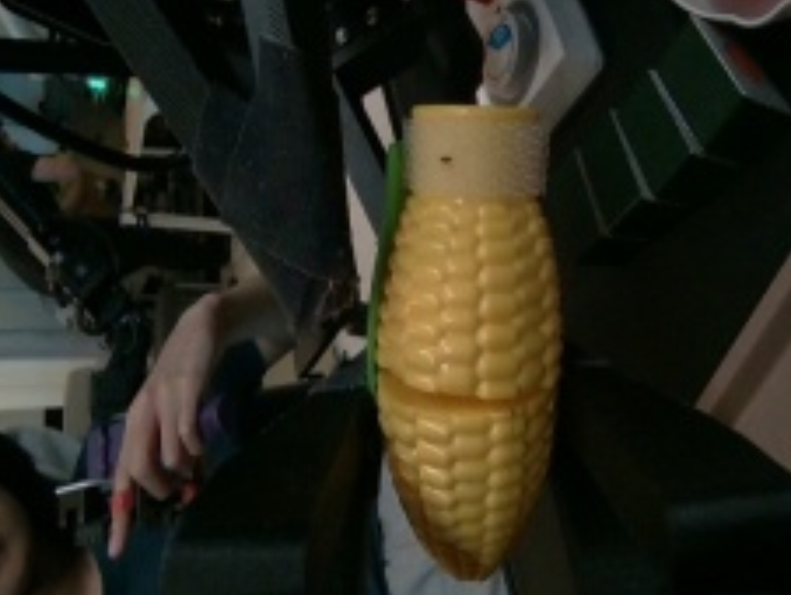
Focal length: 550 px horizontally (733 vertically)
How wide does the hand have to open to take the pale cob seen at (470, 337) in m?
0.031 m.
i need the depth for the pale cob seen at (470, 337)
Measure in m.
0.089 m.
